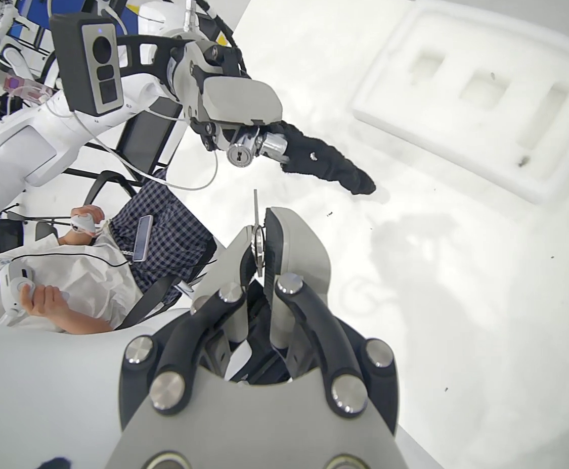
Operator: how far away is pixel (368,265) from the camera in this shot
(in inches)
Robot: 17.2
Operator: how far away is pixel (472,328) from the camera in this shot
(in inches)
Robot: 14.5
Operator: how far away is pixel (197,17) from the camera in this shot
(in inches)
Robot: 9.1
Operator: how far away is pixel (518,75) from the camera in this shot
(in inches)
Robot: 12.3
